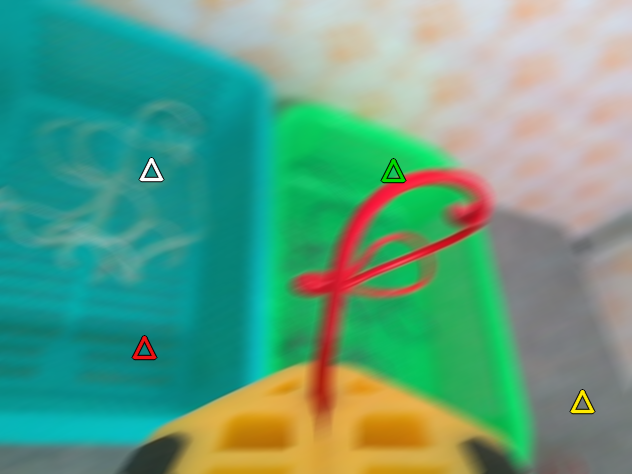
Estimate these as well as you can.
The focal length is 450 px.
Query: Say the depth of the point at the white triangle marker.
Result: 46.4 centimeters
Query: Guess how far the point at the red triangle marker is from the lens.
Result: 38.1 centimeters
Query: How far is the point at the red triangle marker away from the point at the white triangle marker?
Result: 18.7 centimeters
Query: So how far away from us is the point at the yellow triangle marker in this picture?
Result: 60.9 centimeters
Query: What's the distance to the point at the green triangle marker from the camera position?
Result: 55.4 centimeters
